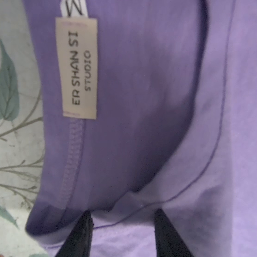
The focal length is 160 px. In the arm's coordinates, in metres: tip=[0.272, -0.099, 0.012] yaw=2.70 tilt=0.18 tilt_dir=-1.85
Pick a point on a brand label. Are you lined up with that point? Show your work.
Brand label: pixel (80, 68)
Spot straight below the gripper: (120, 220)
Offset right in the image ~ -0.019 m
Offset up in the image ~ 0.080 m
Image right, in the arm's axes = (cos(yaw), sin(yaw)) = (cos(2.70), sin(2.70)) = (-0.904, 0.427)
Image up, in the arm's axes = (-sin(yaw), cos(yaw)) = (-0.427, -0.904)
Move = offset right * image right + offset up * image up = -0.019 * (-0.904, 0.427) + 0.080 * (-0.427, -0.904) = (-0.017, -0.080) m
Goal = tip + move = (0.272, -0.099) + (-0.017, -0.080) = (0.255, -0.179) m
Distance to move = sqrt((-0.017)**2 + (-0.080)**2) = 0.082 m
Lined up (within 0.02 m)? 0.082 >= 0.02, so no
